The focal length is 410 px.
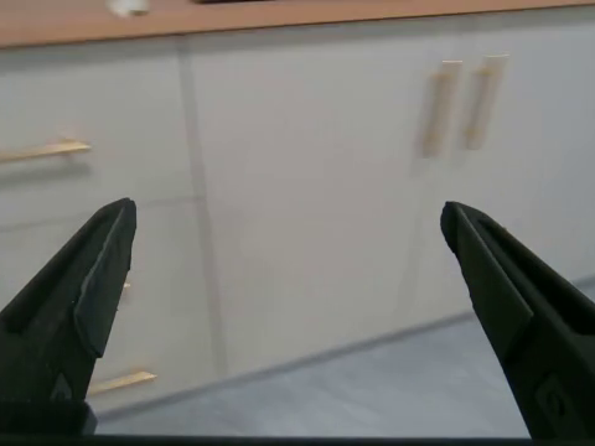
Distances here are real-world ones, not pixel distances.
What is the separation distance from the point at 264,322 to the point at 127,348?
0.262 metres

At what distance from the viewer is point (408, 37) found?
23.47 inches

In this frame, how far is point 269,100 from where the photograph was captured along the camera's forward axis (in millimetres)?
553

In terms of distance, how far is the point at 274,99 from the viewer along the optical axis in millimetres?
554

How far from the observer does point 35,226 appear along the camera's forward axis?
0.504 meters

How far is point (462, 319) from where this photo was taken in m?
1.151

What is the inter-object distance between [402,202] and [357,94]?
0.247 meters

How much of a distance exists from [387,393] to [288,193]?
580mm

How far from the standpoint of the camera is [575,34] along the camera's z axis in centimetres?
71.5

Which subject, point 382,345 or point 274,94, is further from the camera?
point 382,345

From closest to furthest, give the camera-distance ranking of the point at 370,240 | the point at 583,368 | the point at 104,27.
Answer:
the point at 583,368 → the point at 104,27 → the point at 370,240

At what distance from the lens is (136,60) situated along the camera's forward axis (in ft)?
1.490

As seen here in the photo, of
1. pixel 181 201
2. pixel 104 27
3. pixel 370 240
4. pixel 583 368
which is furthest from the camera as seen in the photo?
pixel 370 240

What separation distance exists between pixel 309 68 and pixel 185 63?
170mm

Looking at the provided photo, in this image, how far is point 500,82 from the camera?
0.708m

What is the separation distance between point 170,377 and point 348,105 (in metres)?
0.590

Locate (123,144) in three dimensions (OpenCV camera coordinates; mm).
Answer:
(-223, -101, 498)

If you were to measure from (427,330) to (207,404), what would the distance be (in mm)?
603

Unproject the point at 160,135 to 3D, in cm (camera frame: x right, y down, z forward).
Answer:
(-17.9, -11.4, 51.2)

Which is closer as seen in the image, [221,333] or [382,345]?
[221,333]

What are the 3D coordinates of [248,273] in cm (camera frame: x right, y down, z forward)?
(-8.7, 8.9, 70.9)

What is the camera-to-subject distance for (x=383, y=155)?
69.5 centimetres

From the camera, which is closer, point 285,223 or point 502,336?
point 502,336
